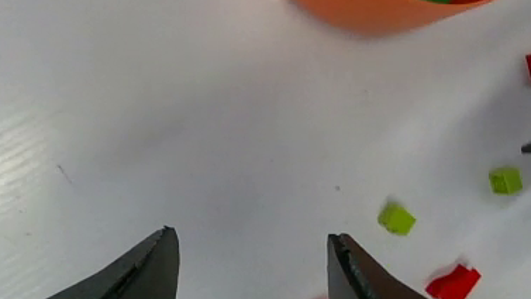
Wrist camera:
Q: In the unaltered camera image, is the green block @ (395,219) to the right or left of the gripper?
A: right
Q: If the centre marker had to be moved to sit on the green block @ (395,219), should the marker go right or left?
A: right
